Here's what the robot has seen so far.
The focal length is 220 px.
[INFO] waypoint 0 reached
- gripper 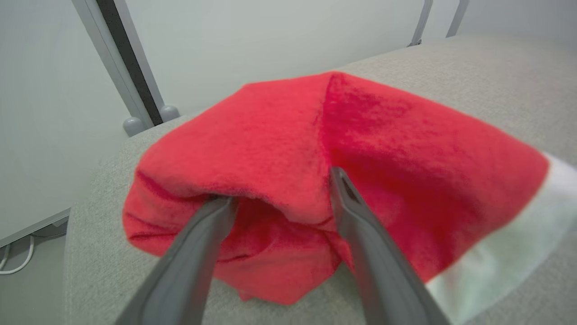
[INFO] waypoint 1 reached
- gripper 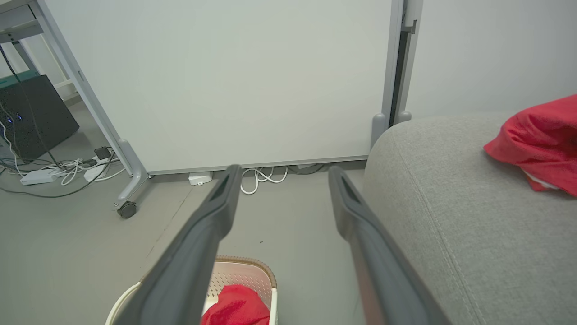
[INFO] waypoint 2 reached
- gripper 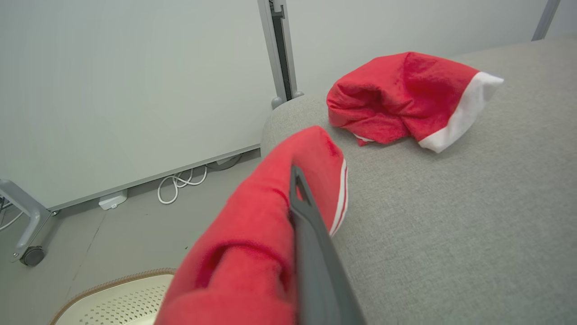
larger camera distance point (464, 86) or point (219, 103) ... point (219, 103)
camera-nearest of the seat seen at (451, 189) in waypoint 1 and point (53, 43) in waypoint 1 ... the seat seen at (451, 189) in waypoint 1
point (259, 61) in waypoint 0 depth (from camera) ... 573 millimetres
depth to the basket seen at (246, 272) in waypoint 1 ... 459 millimetres
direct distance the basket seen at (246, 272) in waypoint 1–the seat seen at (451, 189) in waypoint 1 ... 401 millimetres
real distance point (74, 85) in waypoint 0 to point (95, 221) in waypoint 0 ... 332 millimetres
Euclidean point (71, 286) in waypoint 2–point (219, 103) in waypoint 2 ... 697 millimetres
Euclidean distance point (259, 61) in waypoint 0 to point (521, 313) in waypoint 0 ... 609 millimetres
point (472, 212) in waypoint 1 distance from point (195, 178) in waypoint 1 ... 905 millimetres
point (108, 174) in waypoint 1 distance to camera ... 1096 millimetres
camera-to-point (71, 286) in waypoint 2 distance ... 600 millimetres
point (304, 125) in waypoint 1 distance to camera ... 756 millimetres
